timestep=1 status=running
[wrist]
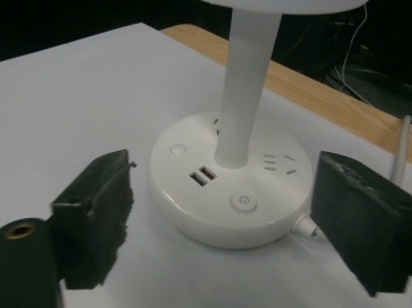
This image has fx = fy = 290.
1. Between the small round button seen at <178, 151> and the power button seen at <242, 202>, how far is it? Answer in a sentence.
The power button seen at <242, 202> and the small round button seen at <178, 151> are 61 millimeters apart.
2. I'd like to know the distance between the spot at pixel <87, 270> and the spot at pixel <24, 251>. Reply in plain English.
Straight-line distance, the spot at pixel <87, 270> to the spot at pixel <24, 251>: 19 millimeters.
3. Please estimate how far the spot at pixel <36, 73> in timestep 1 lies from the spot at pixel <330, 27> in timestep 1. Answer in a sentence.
The spot at pixel <36, 73> in timestep 1 and the spot at pixel <330, 27> in timestep 1 are 1410 millimeters apart.
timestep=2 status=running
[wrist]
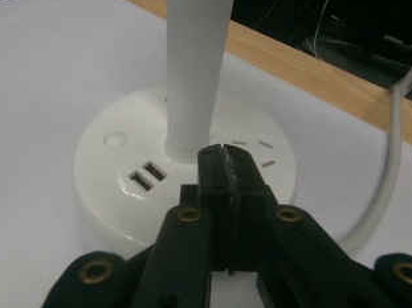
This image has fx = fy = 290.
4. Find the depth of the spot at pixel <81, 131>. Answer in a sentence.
The spot at pixel <81, 131> lies at roughly 191 millimeters from the camera.
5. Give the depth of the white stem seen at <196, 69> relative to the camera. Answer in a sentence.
In camera coordinates, the white stem seen at <196, 69> has a depth of 106 millimeters.
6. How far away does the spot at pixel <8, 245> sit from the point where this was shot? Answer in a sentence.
The picture puts the spot at pixel <8, 245> at a depth of 136 millimeters.
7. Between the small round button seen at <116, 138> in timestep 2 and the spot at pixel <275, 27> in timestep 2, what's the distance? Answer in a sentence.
A straight line from the small round button seen at <116, 138> in timestep 2 to the spot at pixel <275, 27> in timestep 2 would be 1341 millimeters long.
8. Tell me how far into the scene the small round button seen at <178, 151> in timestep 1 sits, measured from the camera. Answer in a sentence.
The small round button seen at <178, 151> in timestep 1 has a depth from the camera of 206 millimeters.
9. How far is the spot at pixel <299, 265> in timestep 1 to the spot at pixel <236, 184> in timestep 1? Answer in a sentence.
Taking depth into account, the spot at pixel <299, 265> in timestep 1 and the spot at pixel <236, 184> in timestep 1 are 64 millimeters apart.
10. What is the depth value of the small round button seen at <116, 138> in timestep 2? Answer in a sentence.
The estimated depth of the small round button seen at <116, 138> in timestep 2 from the camera is 150 millimeters.
